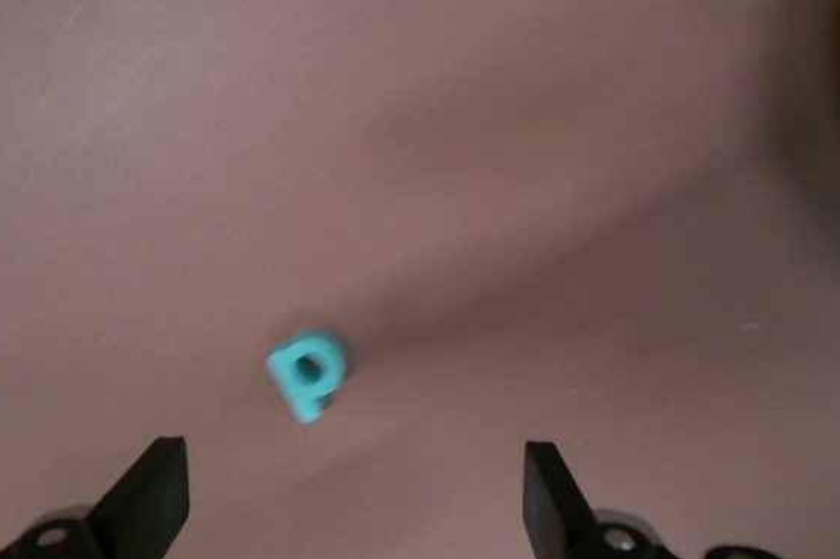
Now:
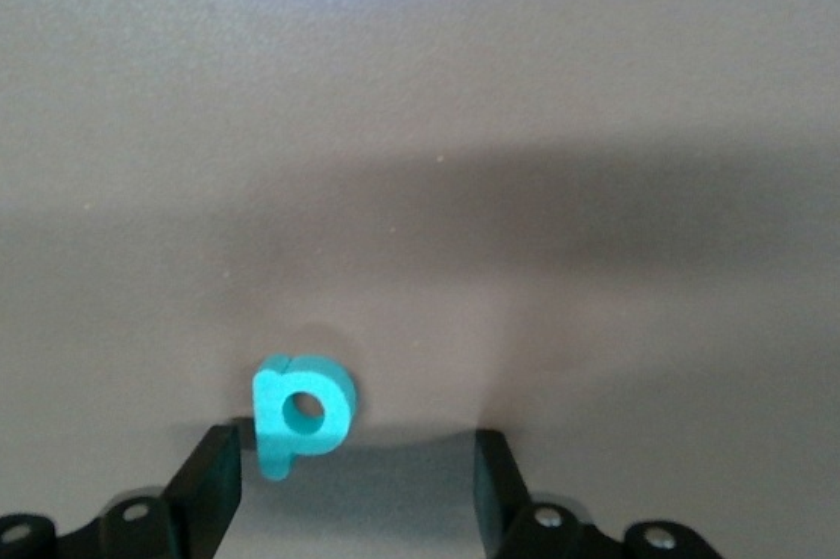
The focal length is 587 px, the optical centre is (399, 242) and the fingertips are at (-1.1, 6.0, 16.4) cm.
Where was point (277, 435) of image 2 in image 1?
[299, 389]
